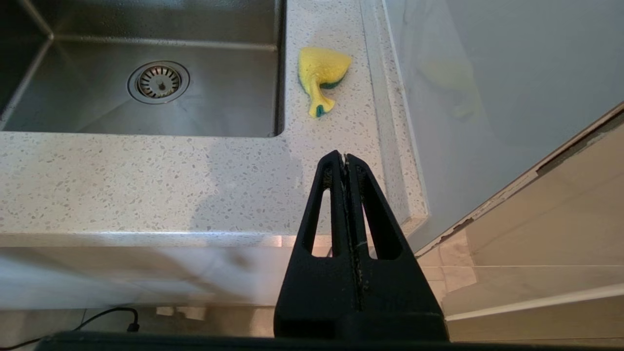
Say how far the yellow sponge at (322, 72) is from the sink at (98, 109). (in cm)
46.3 centimetres
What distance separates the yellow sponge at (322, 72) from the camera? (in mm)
335 millimetres
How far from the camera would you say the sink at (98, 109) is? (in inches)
22.1 inches
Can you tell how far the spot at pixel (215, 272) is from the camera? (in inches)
15.0 inches
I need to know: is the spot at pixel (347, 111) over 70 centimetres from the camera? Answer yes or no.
no
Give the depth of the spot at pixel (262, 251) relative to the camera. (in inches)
12.2 inches
